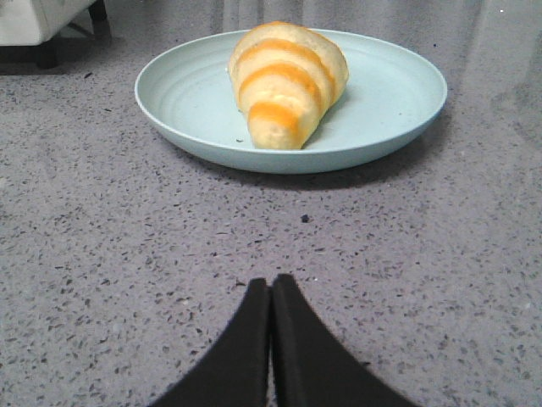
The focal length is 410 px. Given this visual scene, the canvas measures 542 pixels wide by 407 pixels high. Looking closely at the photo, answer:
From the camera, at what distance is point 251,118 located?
0.247 metres

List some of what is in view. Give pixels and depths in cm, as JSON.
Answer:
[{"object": "pale green plate", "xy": [385, 102], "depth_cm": 29.9}, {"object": "bread", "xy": [284, 80], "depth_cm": 24.9}]

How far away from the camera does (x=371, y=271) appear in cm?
17.9

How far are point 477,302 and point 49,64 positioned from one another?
370mm

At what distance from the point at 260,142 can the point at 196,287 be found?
0.098 metres

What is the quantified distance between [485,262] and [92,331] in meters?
0.165

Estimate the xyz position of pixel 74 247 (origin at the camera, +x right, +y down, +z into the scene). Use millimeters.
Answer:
(-92, 24, 192)

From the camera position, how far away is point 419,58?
0.990 ft

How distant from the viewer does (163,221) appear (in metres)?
0.206

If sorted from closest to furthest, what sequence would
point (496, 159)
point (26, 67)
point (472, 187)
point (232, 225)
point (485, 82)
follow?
point (232, 225) < point (472, 187) < point (496, 159) < point (485, 82) < point (26, 67)

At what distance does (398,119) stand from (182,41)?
0.831 feet

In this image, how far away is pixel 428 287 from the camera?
173 millimetres

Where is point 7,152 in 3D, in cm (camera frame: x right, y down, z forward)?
(-16.4, -2.6, 25.7)

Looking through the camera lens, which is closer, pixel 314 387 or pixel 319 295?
pixel 314 387

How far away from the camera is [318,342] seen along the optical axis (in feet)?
0.259

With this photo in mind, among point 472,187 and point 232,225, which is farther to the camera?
point 472,187

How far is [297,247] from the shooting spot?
191 mm

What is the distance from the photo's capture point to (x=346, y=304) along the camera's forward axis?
6.53 inches
